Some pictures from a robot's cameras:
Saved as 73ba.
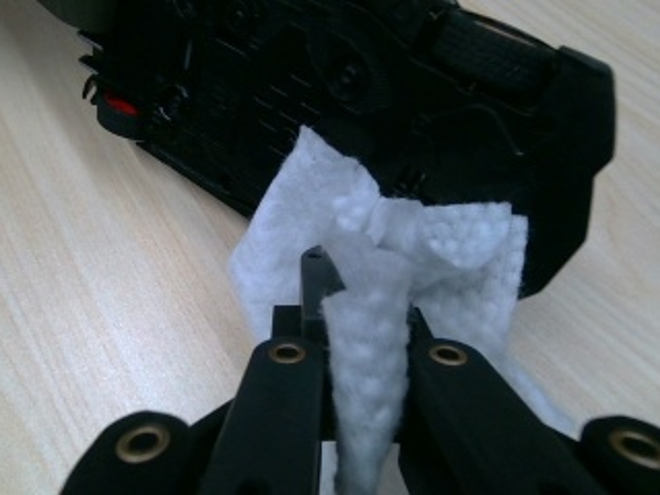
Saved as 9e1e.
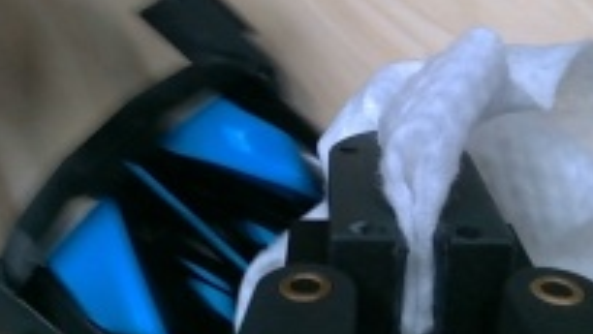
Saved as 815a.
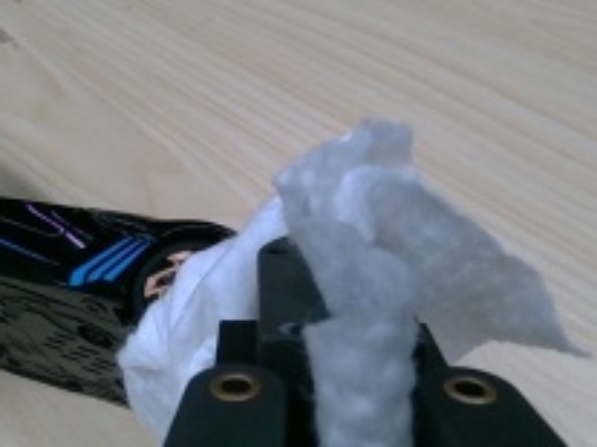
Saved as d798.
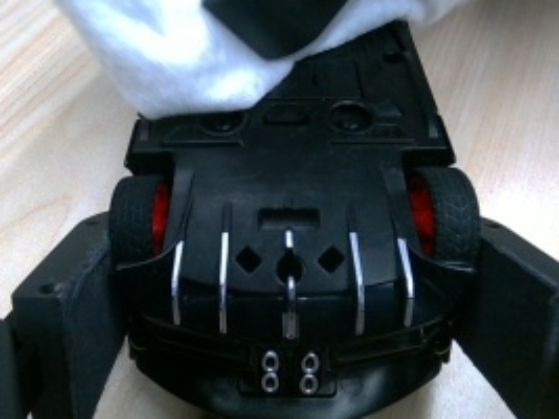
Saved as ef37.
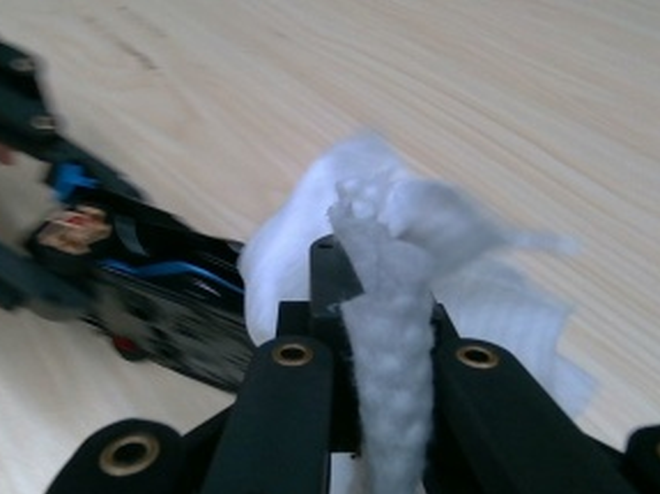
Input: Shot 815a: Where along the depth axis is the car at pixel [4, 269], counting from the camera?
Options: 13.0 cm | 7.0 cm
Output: 13.0 cm
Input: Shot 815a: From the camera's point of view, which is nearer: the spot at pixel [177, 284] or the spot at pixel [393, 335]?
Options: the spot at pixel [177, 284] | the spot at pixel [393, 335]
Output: the spot at pixel [393, 335]
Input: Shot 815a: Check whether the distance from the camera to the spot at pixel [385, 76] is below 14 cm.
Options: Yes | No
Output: No
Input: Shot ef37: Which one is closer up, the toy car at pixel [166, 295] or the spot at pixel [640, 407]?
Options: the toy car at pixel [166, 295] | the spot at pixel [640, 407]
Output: the toy car at pixel [166, 295]
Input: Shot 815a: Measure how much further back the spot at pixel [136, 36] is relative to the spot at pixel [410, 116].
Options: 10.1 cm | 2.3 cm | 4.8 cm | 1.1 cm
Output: 4.8 cm
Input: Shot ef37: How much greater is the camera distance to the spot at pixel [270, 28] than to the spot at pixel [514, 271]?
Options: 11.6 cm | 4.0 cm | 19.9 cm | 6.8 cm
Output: 11.6 cm
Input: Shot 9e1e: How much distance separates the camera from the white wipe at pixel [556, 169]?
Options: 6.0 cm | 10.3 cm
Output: 10.3 cm
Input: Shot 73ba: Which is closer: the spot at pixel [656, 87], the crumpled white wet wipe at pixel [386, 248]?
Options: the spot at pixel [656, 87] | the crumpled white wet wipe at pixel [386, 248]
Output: the crumpled white wet wipe at pixel [386, 248]
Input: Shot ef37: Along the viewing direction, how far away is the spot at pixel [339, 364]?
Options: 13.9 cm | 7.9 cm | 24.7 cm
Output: 7.9 cm
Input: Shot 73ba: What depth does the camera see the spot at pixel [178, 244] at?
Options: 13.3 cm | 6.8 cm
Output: 13.3 cm
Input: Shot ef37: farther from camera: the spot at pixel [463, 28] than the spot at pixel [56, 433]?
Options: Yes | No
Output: Yes
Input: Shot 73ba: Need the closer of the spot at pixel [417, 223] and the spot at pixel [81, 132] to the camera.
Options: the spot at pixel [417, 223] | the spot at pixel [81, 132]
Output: the spot at pixel [417, 223]
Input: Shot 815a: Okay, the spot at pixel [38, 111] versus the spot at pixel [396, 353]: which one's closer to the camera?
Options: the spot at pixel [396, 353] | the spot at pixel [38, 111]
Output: the spot at pixel [396, 353]
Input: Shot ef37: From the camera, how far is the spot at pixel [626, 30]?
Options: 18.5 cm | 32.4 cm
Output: 32.4 cm
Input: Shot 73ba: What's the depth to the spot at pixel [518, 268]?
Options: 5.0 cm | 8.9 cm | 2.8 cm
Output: 8.9 cm
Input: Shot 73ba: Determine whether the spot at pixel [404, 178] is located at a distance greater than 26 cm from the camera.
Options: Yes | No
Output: No
